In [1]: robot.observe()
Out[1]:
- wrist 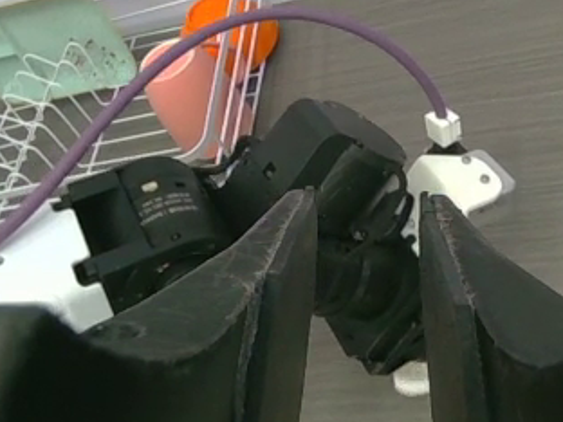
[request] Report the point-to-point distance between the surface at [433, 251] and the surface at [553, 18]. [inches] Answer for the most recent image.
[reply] Between the surface at [433, 251] and the surface at [553, 18], the distance is 24.3 in.
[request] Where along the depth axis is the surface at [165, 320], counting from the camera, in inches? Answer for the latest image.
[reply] From where the picture was taken, the surface at [165, 320] is about 3.3 in away.
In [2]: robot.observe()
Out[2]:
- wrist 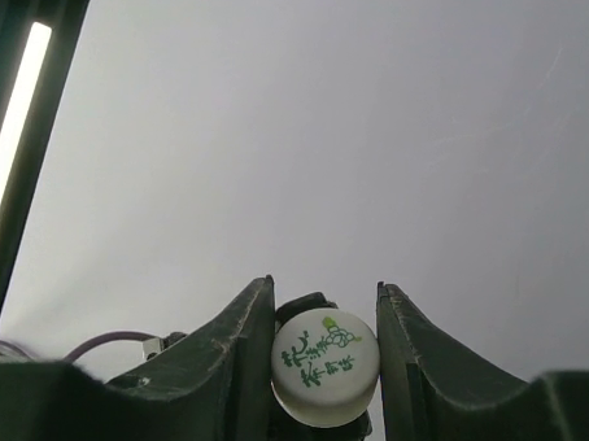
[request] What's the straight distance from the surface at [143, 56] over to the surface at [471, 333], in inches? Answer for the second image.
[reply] The actual distance between the surface at [143, 56] and the surface at [471, 333] is close to 24.0 in.
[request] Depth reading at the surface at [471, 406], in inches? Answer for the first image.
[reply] Looking through the camera, the surface at [471, 406] is about 2.7 in away.
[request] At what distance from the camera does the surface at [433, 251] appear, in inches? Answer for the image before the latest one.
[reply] Seen from the camera, the surface at [433, 251] lies at a depth of 4.5 in.
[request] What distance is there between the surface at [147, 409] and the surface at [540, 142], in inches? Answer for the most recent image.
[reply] Taking depth into account, the surface at [147, 409] and the surface at [540, 142] are 27.6 in apart.
